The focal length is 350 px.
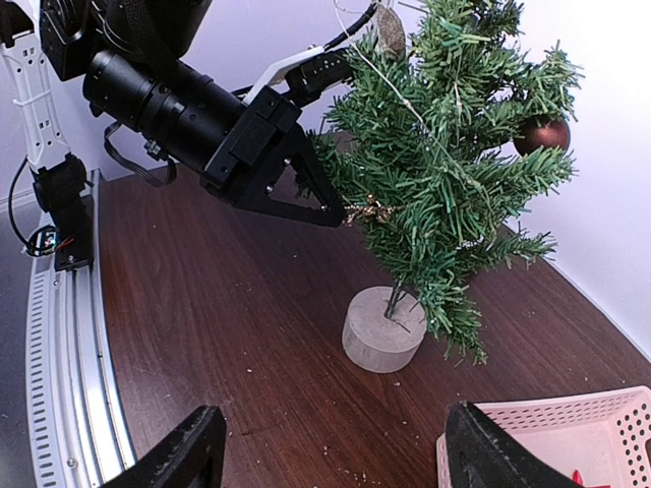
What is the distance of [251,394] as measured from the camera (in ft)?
1.122

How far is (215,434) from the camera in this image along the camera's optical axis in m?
0.089

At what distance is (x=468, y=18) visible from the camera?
146mm

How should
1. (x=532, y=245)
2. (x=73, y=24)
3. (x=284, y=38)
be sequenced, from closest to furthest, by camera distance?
(x=73, y=24)
(x=532, y=245)
(x=284, y=38)

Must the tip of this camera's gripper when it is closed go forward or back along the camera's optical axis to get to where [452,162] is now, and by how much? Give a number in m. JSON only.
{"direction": "forward", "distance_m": 0.065}

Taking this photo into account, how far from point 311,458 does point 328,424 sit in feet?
0.136

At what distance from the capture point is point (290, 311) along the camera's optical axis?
0.433m

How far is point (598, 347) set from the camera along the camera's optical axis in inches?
16.51

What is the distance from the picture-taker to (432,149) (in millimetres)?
169

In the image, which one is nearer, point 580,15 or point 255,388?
point 255,388

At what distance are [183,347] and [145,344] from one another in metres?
0.050

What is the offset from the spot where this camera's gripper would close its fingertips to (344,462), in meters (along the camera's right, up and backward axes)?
(0.012, -0.165, -0.204)

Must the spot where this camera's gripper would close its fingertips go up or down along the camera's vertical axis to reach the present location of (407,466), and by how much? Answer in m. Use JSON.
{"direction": "down", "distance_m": 0.175}

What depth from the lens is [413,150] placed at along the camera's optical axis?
230 mm

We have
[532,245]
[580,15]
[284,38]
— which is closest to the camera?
[532,245]

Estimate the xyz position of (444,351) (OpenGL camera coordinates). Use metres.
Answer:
(0.144, -0.139, -0.407)

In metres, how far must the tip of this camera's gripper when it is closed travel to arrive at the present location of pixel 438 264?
0.131

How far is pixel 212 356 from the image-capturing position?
1.214 ft

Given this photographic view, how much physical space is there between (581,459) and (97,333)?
62.7 centimetres

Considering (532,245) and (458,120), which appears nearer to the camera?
(458,120)

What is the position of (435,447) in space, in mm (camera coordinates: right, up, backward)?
(112, -220, -312)

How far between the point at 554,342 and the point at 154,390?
0.541 metres

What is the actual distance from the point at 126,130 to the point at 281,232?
1.359 ft

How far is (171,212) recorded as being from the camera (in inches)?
21.89

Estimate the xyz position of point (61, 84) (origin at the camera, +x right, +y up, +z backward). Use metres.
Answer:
(-0.530, 0.309, -0.486)

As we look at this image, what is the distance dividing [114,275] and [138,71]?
37.1cm

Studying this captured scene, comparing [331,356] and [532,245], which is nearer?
[532,245]
